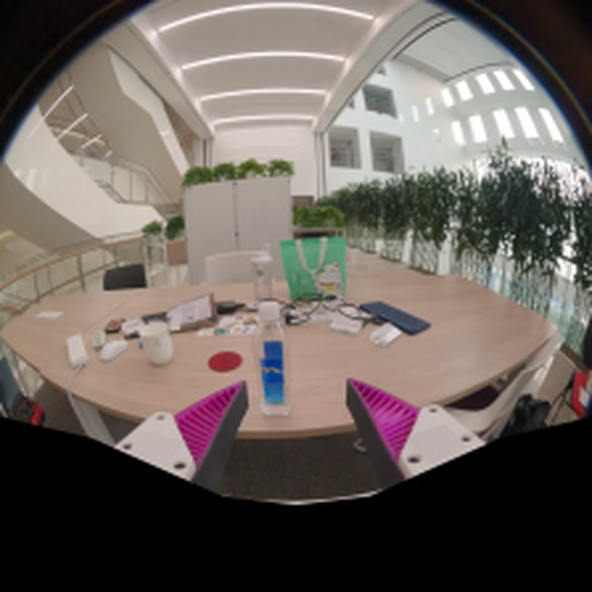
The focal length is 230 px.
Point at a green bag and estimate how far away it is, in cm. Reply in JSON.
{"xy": [313, 265], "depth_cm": 93.2}
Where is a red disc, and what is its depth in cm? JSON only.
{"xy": [225, 360], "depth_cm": 55.7}
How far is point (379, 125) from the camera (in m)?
4.728
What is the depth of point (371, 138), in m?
5.202
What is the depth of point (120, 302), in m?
1.012
